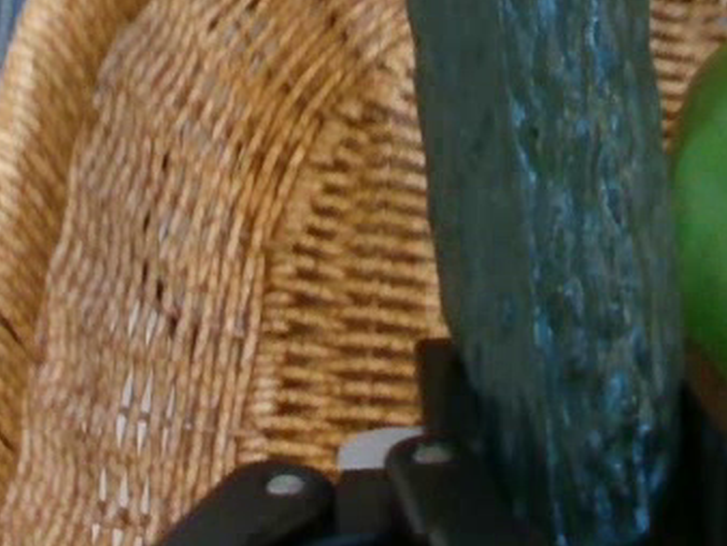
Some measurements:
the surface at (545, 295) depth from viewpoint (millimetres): 147
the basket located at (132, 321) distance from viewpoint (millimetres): 262
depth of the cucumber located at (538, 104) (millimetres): 145
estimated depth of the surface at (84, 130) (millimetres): 239
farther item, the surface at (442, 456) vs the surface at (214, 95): surface at (214, 95)
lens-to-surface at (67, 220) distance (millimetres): 236
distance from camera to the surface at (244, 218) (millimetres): 280
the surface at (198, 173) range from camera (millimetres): 275
